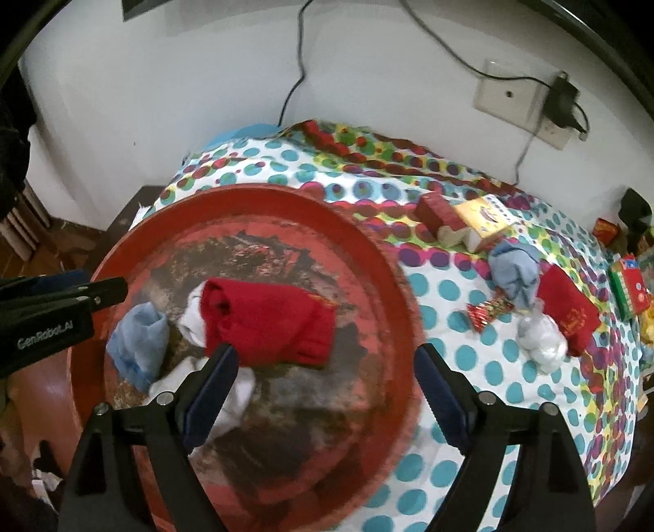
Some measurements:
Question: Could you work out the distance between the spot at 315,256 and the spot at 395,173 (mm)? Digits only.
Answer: 183

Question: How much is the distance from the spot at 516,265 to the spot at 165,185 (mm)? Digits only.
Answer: 762

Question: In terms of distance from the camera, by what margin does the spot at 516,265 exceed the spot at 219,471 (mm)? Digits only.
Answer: 53

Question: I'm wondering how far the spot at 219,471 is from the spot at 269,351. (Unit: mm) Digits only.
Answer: 116

